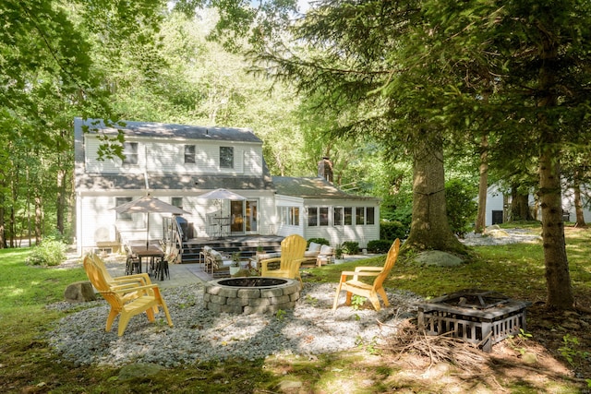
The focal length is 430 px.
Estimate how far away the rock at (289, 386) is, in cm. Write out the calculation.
Endpoints: (279, 387), (302, 387)
Actual size ≈ 20.5 cm
Size in pixels = 302 - 279 = 23 px
Depth = focal length · actual size / size in pixels = 430 · 20.5 / 23 = 383.3 cm
